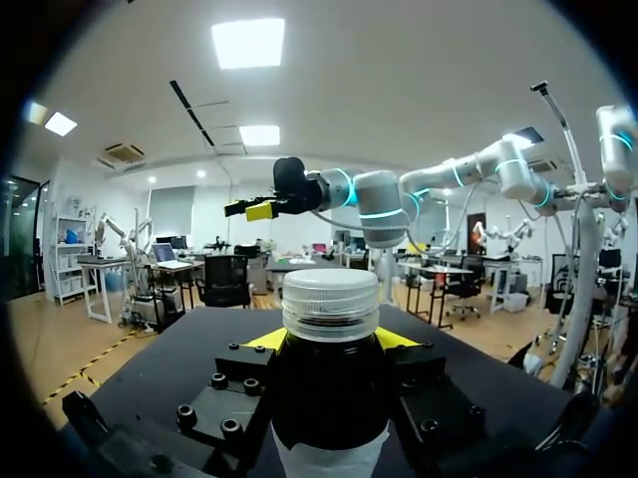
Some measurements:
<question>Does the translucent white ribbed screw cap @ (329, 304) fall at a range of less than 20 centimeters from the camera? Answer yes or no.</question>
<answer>yes</answer>
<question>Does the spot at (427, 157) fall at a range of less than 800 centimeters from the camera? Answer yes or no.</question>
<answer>yes</answer>
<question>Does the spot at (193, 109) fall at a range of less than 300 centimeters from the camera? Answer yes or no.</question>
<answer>yes</answer>
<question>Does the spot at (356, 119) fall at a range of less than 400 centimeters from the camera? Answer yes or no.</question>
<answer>yes</answer>
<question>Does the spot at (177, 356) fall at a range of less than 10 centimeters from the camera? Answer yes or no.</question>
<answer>no</answer>
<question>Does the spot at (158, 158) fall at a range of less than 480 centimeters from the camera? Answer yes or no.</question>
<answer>yes</answer>
